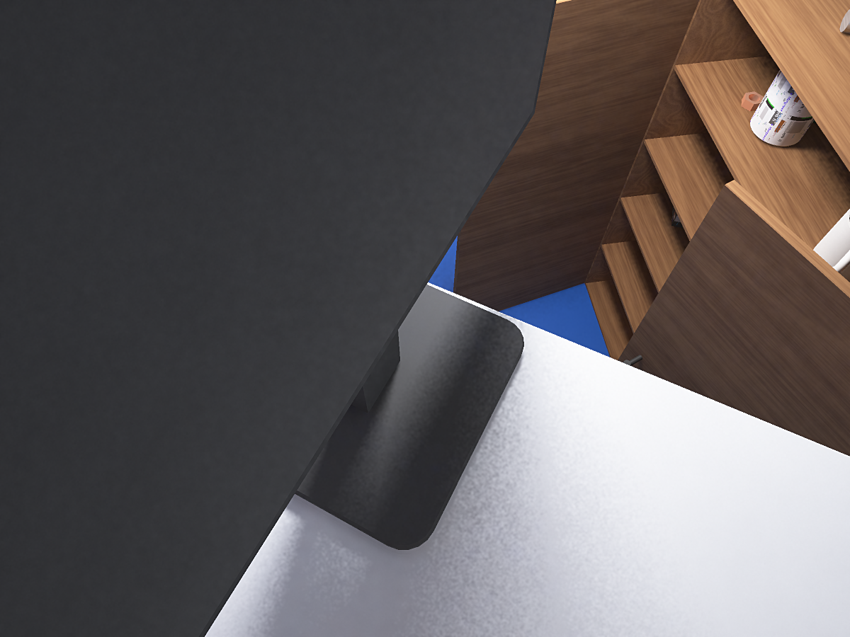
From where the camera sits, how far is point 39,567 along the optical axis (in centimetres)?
18.9

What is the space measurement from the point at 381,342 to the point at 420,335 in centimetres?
12.5

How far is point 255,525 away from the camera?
34.5cm

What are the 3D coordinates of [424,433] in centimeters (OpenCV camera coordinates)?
(0.0, 9.4, 49.7)

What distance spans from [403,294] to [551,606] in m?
0.249

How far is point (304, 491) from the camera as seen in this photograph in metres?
0.473

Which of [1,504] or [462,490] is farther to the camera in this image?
[462,490]

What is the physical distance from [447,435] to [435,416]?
1.9 centimetres

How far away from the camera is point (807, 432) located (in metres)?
0.694

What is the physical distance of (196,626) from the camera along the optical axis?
1.073ft

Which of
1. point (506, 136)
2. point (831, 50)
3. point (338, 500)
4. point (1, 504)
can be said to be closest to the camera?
point (1, 504)

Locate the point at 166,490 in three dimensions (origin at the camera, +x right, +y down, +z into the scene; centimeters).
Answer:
(-10.1, 6.7, 23.9)

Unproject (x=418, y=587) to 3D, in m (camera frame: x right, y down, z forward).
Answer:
(-0.005, 0.197, 0.448)

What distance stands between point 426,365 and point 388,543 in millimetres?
149

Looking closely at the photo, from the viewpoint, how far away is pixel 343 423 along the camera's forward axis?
0.501m

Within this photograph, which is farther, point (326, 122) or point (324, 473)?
point (324, 473)

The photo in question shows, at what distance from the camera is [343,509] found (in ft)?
1.530

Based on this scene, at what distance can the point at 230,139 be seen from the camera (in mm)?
187

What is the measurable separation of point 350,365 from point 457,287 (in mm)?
945

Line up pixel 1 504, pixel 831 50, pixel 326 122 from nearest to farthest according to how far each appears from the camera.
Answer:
pixel 1 504 < pixel 326 122 < pixel 831 50

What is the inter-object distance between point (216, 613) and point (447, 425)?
0.722 feet

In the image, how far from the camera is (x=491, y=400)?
20.15 inches
